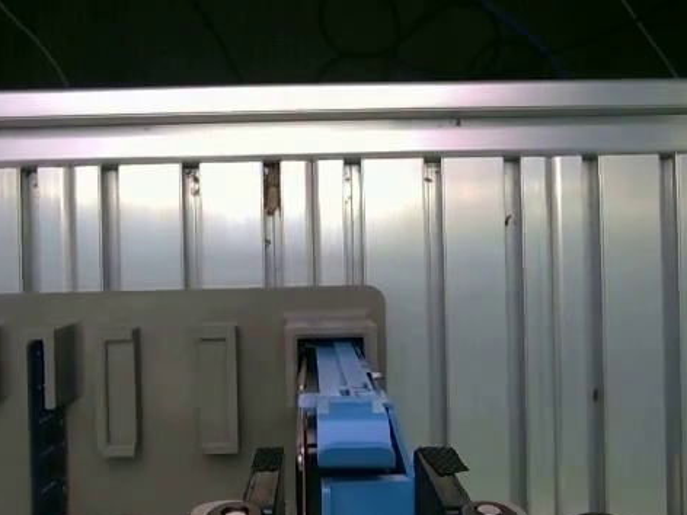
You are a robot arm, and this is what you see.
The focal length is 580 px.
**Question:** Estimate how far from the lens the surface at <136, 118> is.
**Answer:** 278 millimetres

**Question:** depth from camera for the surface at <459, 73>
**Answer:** 1128 millimetres

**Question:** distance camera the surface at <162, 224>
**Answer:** 280 millimetres

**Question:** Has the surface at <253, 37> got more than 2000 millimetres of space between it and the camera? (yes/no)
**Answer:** no

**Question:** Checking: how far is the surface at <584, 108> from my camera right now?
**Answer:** 291 millimetres

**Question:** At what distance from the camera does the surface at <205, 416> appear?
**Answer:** 266 millimetres

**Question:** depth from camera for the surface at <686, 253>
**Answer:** 296 millimetres

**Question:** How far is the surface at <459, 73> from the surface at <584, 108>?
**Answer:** 889 millimetres

